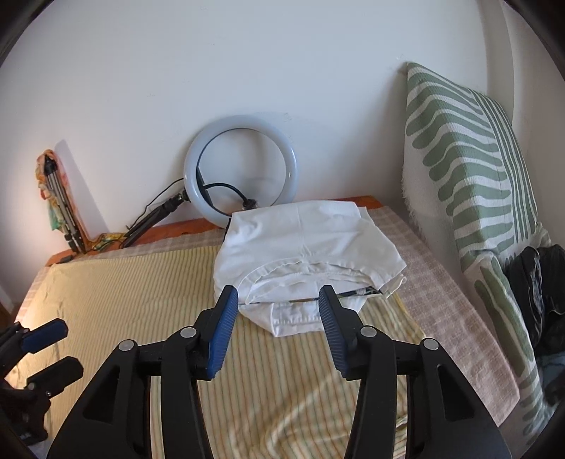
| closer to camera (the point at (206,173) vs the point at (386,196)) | the point at (206,173) |
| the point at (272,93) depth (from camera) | 392mm |
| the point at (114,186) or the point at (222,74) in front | the point at (222,74) |
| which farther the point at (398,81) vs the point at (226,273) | the point at (398,81) |
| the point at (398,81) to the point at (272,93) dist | 335mm |
